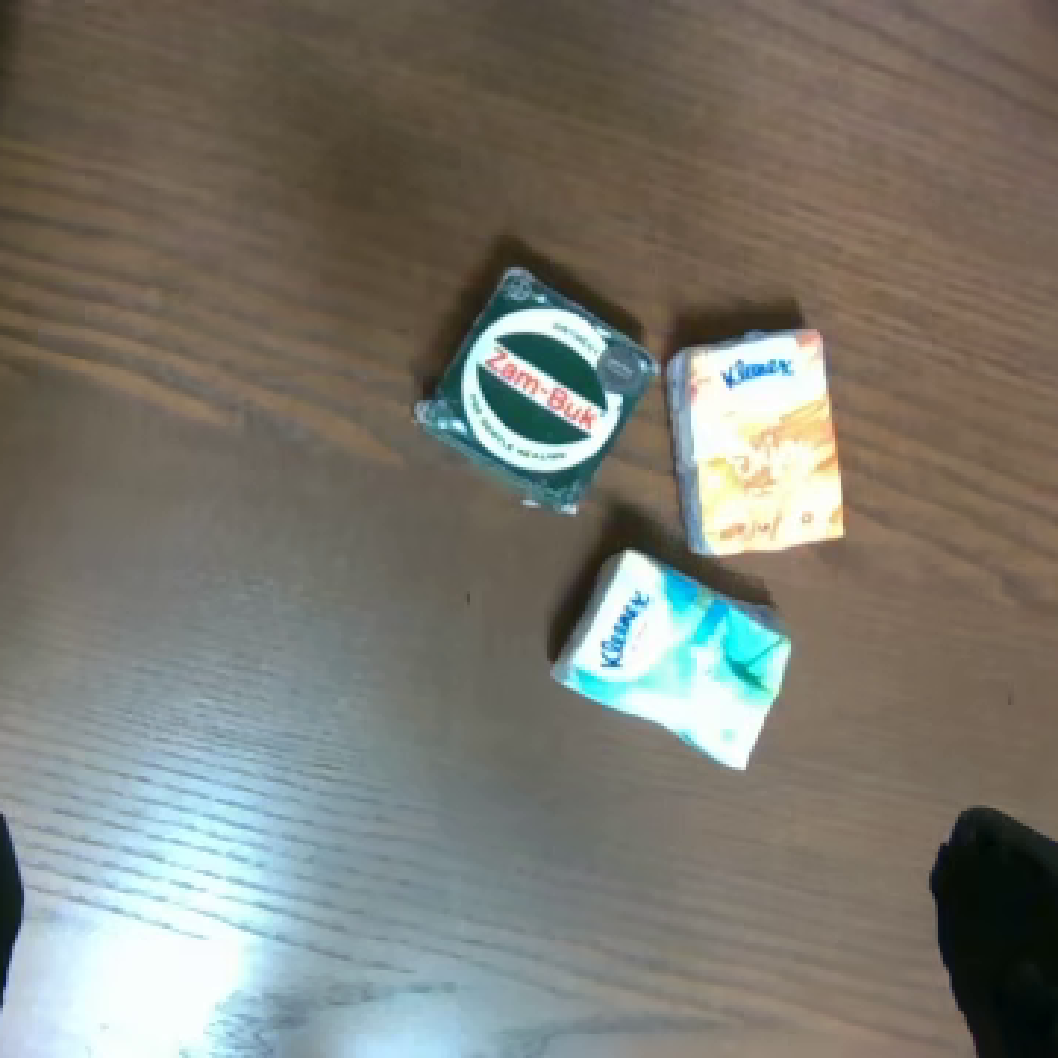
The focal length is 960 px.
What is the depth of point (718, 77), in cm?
35.6
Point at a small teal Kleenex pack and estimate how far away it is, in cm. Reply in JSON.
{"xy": [674, 656], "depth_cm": 32.2}
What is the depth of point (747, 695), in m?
0.33
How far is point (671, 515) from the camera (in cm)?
35.6
